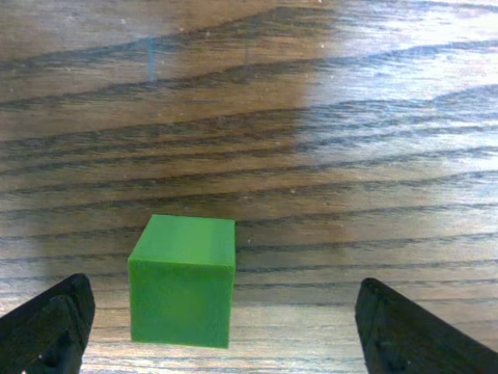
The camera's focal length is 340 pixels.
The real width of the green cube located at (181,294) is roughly 26mm.
